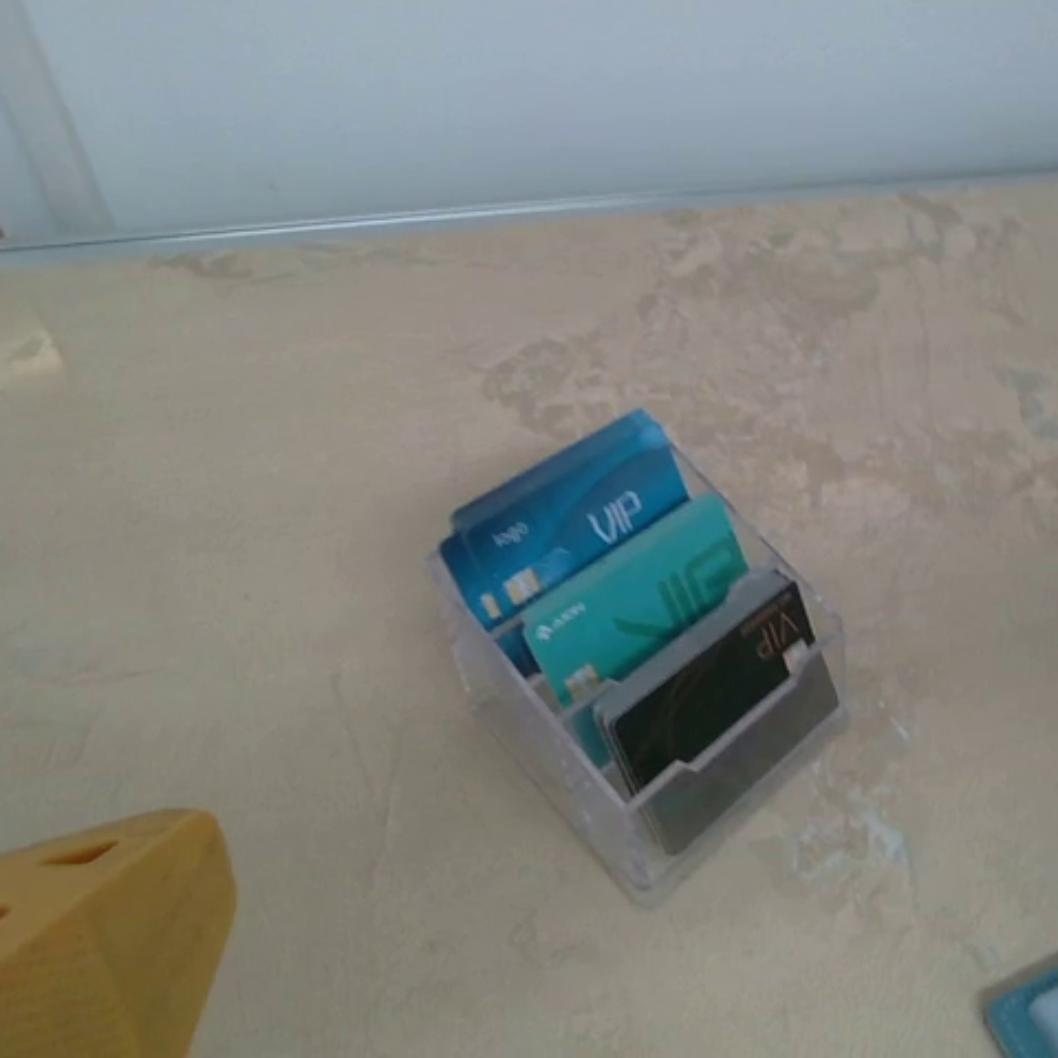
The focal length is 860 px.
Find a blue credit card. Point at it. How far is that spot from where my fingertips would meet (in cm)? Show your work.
Where the fingertips would meet: pixel (646, 836), depth ≈ 9.4 cm
Blue credit card: pixel (523, 538), depth ≈ 28.3 cm
Ahead = object depth - fingertip depth = 28.3 - 9.4 = 18.9 cm
Right of the fingertips ≈ -3.9 cm
Down from the fingertips ≈ -2.9 cm
Distance = √(ahead² + right² + down²) = √(18.9² + (-3.9)² + (-2.9)²) = 19.5 cm
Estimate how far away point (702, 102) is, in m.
0.607
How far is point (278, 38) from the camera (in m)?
0.502
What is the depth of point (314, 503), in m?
0.367
